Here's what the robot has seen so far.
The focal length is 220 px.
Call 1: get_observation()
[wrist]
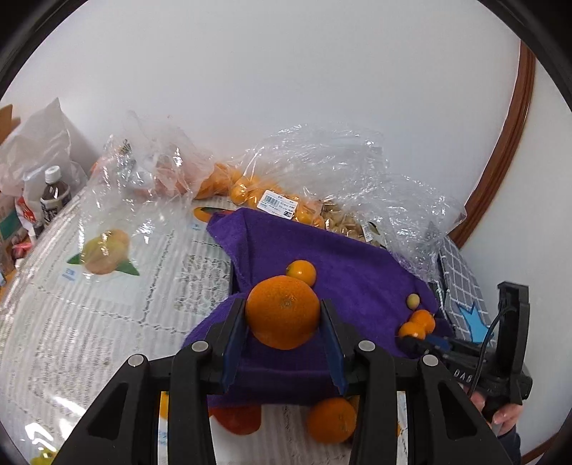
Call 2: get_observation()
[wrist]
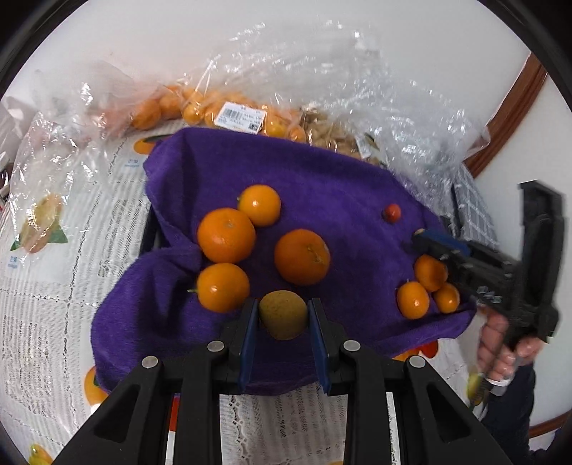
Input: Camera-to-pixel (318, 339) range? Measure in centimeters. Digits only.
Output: 8.5
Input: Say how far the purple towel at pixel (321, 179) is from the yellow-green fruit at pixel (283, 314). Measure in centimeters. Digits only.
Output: 17.6
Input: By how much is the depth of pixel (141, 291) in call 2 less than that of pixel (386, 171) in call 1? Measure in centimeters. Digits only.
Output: 30.1
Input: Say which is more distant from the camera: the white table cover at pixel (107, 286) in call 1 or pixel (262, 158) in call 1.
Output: pixel (262, 158) in call 1
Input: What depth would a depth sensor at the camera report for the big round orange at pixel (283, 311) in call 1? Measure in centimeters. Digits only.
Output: 10.2
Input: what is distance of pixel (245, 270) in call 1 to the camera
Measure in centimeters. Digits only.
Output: 21.5
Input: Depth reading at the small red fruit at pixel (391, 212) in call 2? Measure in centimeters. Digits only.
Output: 23.5
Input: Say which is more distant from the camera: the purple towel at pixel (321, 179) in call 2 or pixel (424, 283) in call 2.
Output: purple towel at pixel (321, 179) in call 2
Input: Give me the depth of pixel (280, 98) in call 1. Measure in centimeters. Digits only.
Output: 33.8
